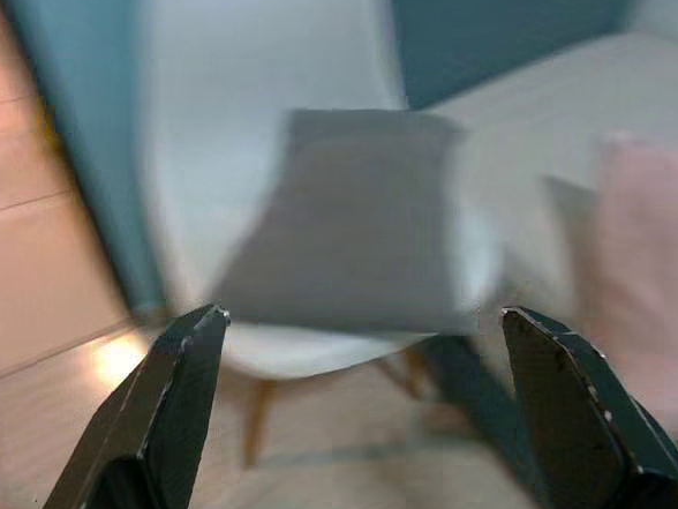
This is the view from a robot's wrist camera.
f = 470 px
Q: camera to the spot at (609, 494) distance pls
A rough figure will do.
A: Roughly 7 centimetres
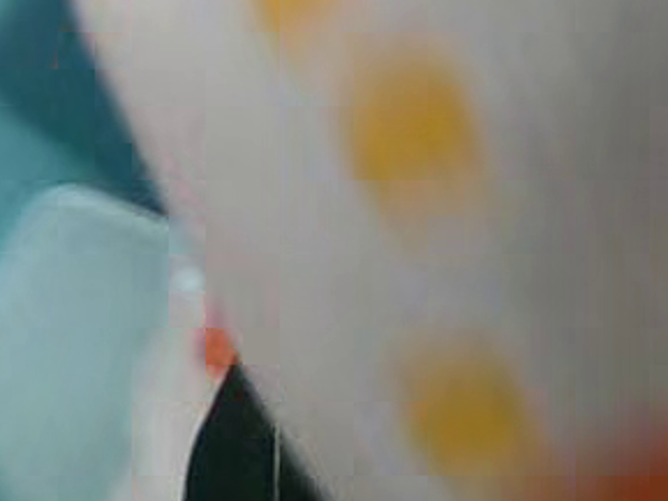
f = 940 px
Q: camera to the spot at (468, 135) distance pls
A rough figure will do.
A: Roughly 7 centimetres
